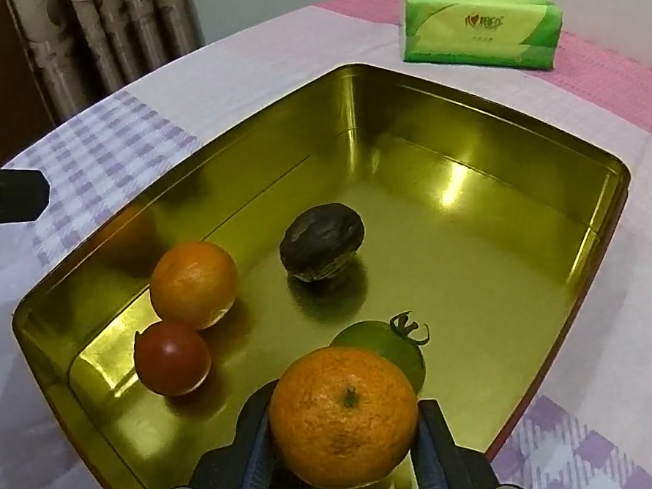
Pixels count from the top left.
### What's the grasp width for the dark wrinkled fruit? Answer in centimeters. Roughly is fine. Answer in a sentence.
I'd estimate 4 cm.

### The green tissue pack or the dark wrinkled fruit: which one is farther away from the camera? Answer in a sentence.
The green tissue pack is the more distant one.

### Can you estimate how far the dark wrinkled fruit seen at (321, 241) is from the orange seen at (343, 427)? Answer in centimeters. Roughly is fine. Tell me briefly.
About 10 cm, straight-line.

### Tell me the distance from the viewpoint to the red tomato. Answer in centimeters. Roughly is fine. Answer in a sentence.
It's roughly 16 cm from the lens.

### Which has the lower depth value, the orange or the gold tin? Answer in a sentence.
The nearer one is the orange.

